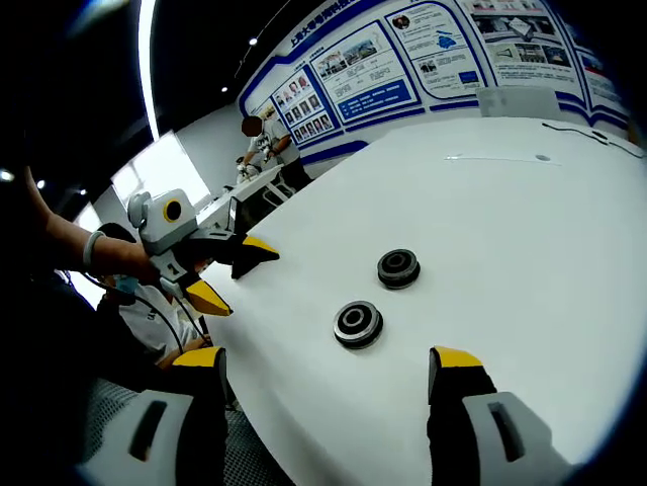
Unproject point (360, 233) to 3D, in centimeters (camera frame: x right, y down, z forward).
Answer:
(4.9, -2.6, 32.1)

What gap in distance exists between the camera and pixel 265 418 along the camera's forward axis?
14.4 cm

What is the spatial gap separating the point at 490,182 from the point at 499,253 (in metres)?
0.176

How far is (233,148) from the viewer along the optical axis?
3.654 metres

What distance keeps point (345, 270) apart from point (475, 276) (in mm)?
155

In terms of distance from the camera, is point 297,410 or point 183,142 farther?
point 183,142

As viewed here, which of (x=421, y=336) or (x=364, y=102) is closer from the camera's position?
(x=421, y=336)

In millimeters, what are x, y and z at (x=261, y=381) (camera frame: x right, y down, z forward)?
(-68, 133, 182)

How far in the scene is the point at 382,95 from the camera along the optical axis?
184.7 cm

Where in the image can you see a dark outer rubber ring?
(338, 326)

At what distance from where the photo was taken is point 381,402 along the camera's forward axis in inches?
4.90

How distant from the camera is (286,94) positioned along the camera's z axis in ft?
8.566

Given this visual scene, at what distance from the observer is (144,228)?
0.597ft

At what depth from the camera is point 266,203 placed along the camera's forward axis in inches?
84.67

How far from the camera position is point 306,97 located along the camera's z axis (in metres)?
2.460

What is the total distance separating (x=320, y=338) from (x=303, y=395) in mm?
61

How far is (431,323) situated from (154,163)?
4627 mm

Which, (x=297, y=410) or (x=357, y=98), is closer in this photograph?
(x=297, y=410)
